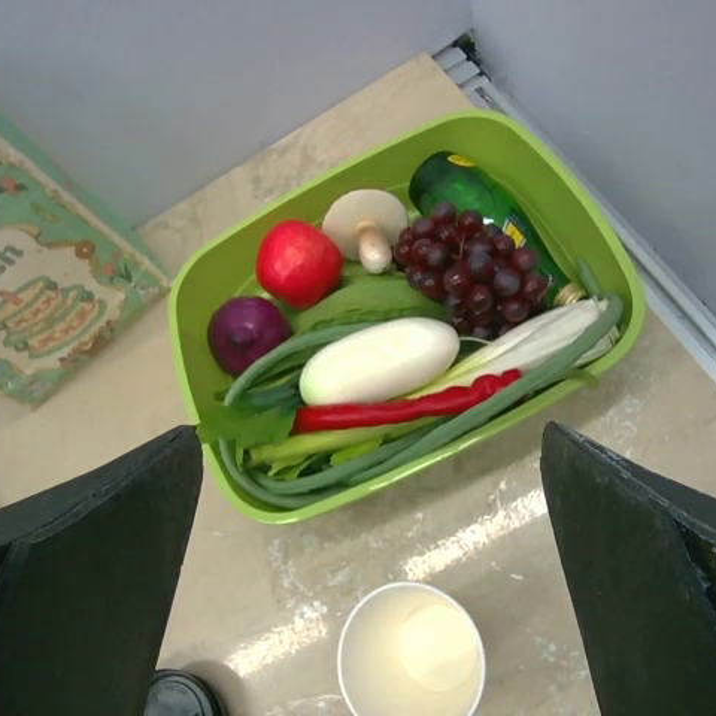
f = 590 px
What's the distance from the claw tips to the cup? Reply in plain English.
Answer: The distance from the fingertips to the cup is 35.1 cm.
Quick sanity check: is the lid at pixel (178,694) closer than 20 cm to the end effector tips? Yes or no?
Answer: no
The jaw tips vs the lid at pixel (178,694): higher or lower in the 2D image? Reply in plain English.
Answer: The jaw tips are higher in the 2D image.
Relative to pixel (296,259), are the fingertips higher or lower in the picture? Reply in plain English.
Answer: In the picture, the fingertips appear lower than pixel (296,259).
